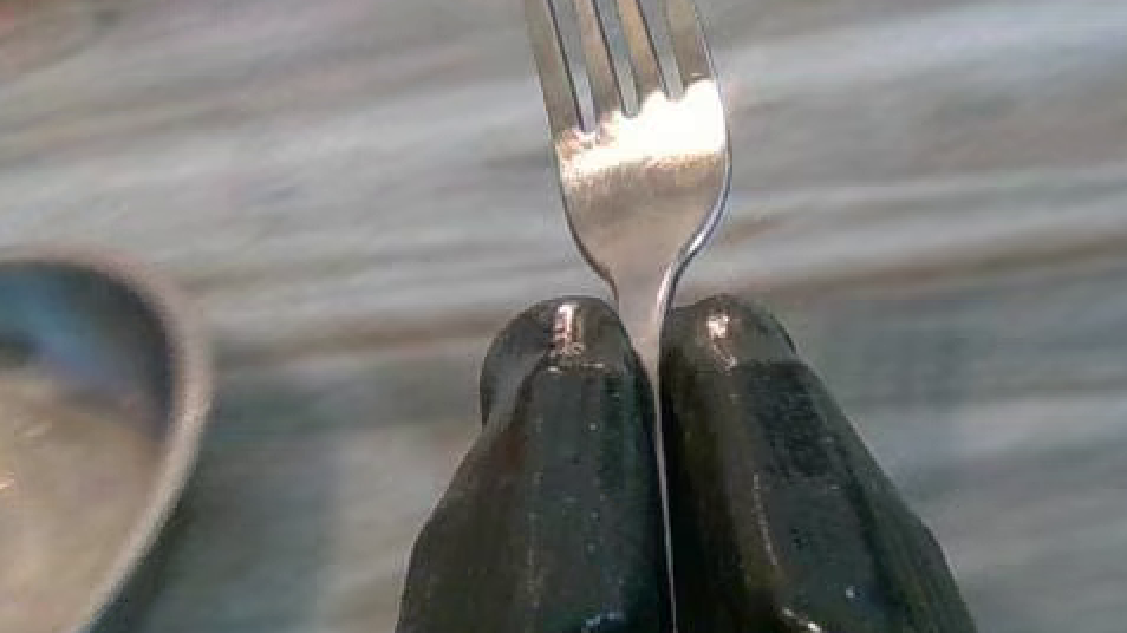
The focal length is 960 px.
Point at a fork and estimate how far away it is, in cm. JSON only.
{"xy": [641, 157], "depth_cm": 12.2}
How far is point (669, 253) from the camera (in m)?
0.113
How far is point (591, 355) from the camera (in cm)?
8.4
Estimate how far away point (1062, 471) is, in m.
0.153
